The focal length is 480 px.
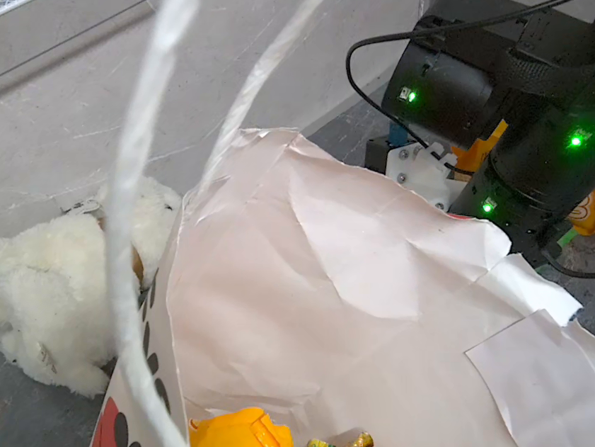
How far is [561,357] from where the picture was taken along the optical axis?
213mm

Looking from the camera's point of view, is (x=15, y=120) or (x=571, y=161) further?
(x=15, y=120)

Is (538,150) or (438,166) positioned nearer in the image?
(538,150)

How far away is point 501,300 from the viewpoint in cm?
21.4

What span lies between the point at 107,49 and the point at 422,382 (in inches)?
16.52

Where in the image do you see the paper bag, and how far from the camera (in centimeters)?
[341, 286], 23.2 centimeters

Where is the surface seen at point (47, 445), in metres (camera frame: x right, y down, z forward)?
(-0.225, 0.186, 0.378)

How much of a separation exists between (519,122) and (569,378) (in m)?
0.14

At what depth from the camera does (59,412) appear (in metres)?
0.40

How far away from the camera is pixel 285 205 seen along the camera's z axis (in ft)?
0.68

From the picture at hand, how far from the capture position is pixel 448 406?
0.777 feet

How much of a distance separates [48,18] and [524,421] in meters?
0.47

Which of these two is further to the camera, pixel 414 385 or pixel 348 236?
pixel 414 385

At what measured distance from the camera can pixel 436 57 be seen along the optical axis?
29.3 cm

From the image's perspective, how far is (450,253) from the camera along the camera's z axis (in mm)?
215

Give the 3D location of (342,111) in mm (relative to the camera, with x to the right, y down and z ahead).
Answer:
(55, -145, 719)

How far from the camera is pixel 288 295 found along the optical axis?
9.36 inches

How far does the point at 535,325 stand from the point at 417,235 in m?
0.06
